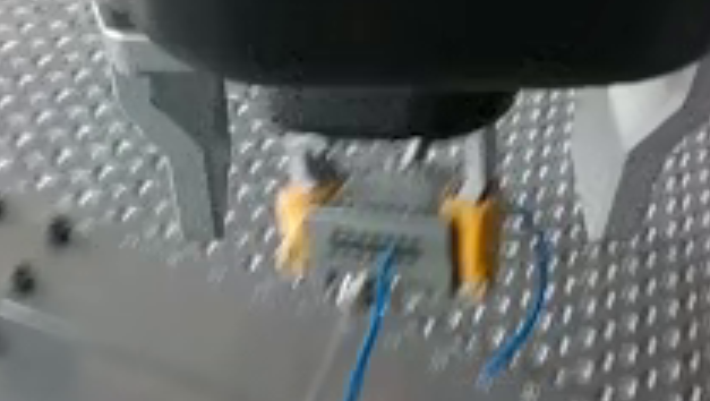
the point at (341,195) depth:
30.6 cm
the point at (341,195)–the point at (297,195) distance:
1.4 cm
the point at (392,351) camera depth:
43.1 cm
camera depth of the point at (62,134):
47.6 cm
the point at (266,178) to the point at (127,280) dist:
9.8 cm
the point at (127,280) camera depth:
42.1 cm
